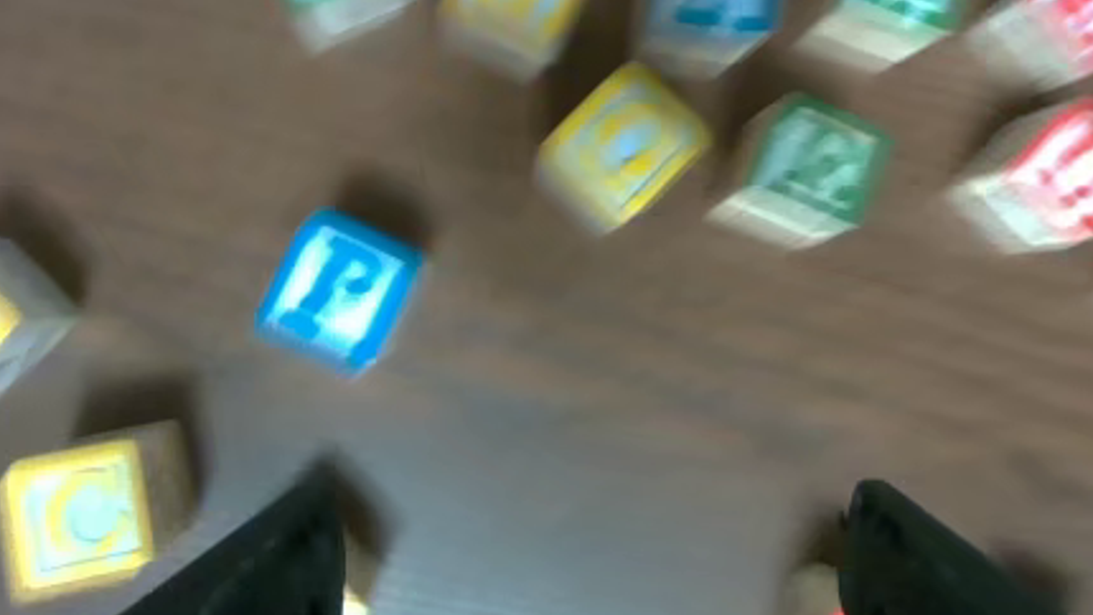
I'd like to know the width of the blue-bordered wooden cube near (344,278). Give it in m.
0.031m
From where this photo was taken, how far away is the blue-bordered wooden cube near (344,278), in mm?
203mm
